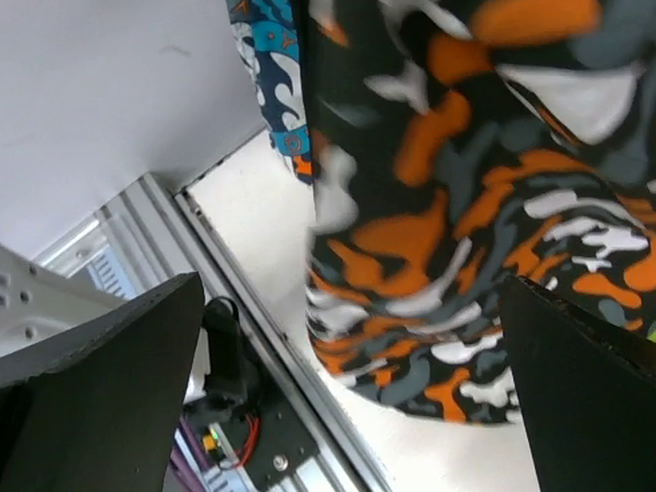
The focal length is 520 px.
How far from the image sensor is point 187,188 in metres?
0.68

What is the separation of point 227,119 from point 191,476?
45.0 cm

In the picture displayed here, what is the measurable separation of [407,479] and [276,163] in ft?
1.28

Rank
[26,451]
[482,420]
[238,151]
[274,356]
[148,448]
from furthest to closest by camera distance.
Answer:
[238,151] > [274,356] > [482,420] > [148,448] > [26,451]

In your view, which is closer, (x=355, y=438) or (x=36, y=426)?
(x=36, y=426)

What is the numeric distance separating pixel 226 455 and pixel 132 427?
1.458ft

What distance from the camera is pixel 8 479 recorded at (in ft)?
0.23

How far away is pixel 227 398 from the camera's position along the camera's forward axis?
407 millimetres

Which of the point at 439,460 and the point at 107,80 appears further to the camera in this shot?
the point at 107,80

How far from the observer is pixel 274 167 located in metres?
0.65

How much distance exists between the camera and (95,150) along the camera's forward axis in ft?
2.09

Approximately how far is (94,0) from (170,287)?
493 mm

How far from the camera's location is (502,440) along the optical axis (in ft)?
1.45

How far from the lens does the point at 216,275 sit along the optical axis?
23.84 inches

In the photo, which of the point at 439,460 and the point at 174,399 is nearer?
the point at 174,399

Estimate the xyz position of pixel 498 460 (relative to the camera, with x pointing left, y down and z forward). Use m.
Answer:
(-0.147, 0.185, 0.435)

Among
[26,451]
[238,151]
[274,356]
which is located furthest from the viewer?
[238,151]

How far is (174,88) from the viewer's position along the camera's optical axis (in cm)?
63.8

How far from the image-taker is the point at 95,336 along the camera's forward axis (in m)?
0.10

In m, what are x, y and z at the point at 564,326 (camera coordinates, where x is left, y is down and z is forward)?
(-0.048, 0.016, 0.103)

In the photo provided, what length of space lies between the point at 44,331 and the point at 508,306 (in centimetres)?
23.4

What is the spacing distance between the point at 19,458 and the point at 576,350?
0.10 meters

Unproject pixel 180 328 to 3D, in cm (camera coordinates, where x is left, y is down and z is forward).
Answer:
(3.7, 2.1, 13.1)
